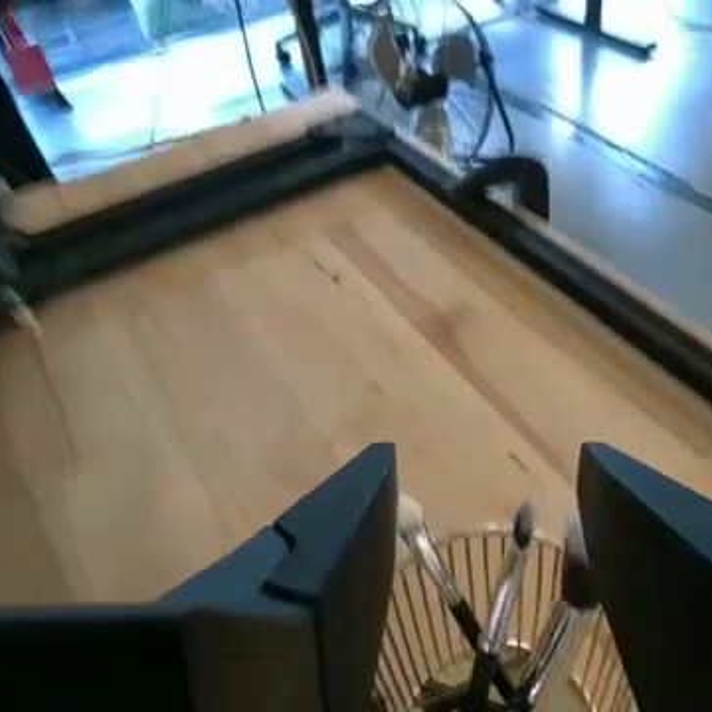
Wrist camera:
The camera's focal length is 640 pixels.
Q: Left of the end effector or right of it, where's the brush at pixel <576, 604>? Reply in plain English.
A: Relative to my fingers, the brush at pixel <576, 604> is on my right.
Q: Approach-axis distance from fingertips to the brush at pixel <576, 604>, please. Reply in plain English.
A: The remaining forward travel before the fingers are even with the brush at pixel <576, 604> is 1.9 inches.
